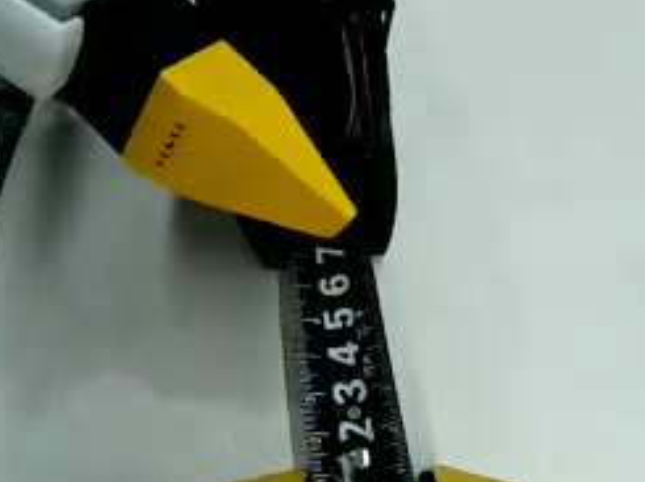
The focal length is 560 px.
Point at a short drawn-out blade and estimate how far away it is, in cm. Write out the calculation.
Position in the image: (343, 370)
Endpoints: (300, 393), (393, 377)
Size in the image = sqrt((393 - 300)^2 + (393 - 377)^2) = 94 px
True size: about 2.1 cm
Depth = focal length * true size / size in the image = 560 * 2.1 / 94 = 12.5 cm
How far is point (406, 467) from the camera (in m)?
0.108
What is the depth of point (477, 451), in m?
0.131
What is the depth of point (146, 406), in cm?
14.1
